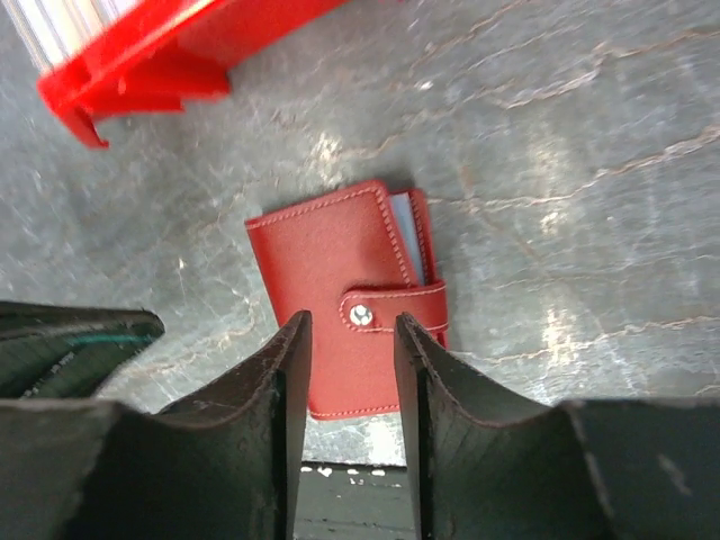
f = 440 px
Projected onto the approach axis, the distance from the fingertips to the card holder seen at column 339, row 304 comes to 29 mm.
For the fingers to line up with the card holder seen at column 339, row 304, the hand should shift 6 mm left.
